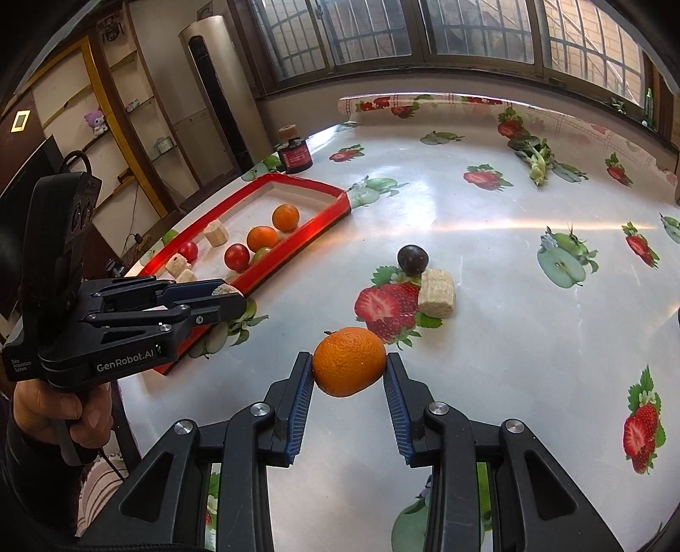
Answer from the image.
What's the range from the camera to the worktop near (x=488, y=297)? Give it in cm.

Somewhere near 19.9 centimeters.

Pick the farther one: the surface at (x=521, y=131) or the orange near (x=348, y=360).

The surface at (x=521, y=131).

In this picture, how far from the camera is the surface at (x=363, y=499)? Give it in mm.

I'd estimate 126 millimeters.

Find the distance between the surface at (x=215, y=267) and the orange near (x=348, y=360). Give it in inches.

approx 10.8 inches

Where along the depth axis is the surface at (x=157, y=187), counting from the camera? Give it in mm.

Around 1517 millimeters.

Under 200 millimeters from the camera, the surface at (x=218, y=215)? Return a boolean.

false

